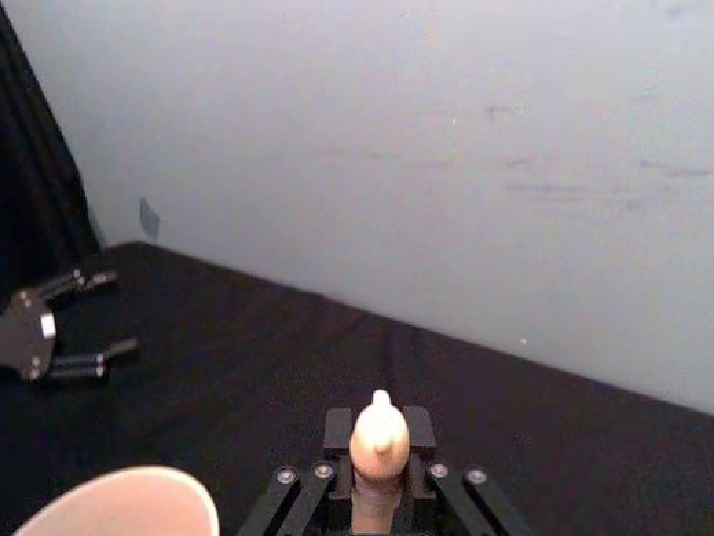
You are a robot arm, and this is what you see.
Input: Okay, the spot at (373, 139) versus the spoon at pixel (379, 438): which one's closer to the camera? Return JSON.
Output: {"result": "spoon at pixel (379, 438)"}
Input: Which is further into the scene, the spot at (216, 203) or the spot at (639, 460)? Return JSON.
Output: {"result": "spot at (216, 203)"}
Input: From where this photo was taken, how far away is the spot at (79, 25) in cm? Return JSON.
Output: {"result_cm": 71.2}
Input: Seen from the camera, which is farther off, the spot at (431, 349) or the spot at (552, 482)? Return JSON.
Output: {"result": "spot at (431, 349)"}
